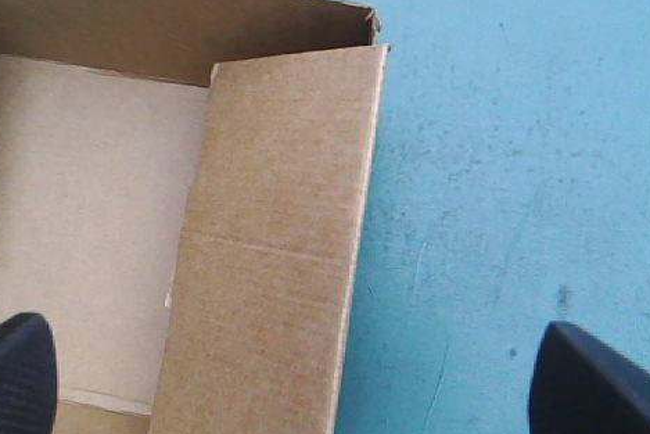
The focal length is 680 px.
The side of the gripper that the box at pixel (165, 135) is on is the left.
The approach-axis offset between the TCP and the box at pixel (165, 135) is 260 millimetres.
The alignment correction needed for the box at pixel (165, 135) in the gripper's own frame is 70 millimetres to the left and 34 millimetres down.
